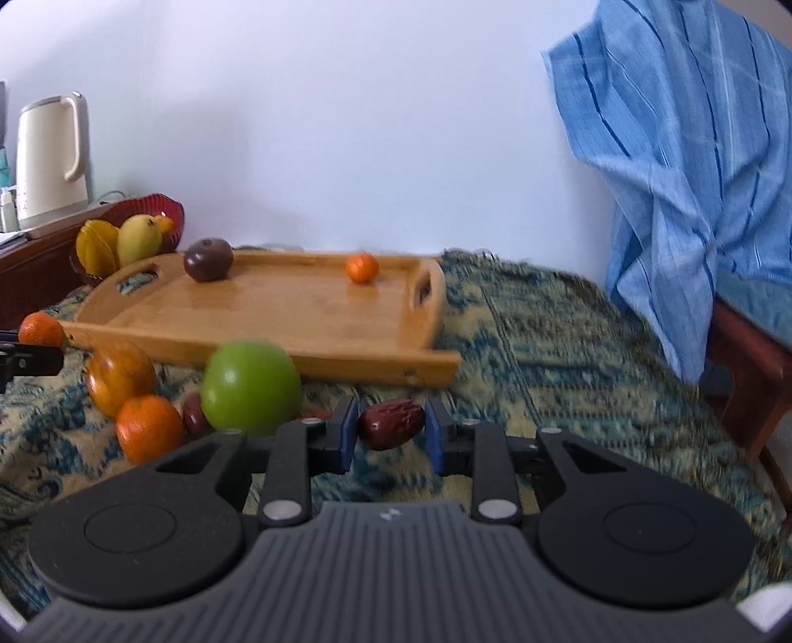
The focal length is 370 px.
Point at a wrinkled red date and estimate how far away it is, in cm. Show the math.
Pixel: (392, 423)
Edges: (385, 402), (397, 447)
Size in the image = √((397 - 385)² + (447 - 402)²) = 47 px
True size ≈ 1.7 cm
Distance from the camera = focal length × true size / size in the image = 370 × 1.7 / 47 = 13.4 cm
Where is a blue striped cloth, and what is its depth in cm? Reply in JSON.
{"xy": [683, 163], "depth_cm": 35.4}
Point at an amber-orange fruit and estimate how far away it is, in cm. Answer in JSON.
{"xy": [120, 377], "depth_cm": 18.0}
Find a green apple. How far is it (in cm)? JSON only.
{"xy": [251, 387], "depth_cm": 17.5}
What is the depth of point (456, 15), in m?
0.48
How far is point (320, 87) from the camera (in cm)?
56.4
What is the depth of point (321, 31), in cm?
51.5
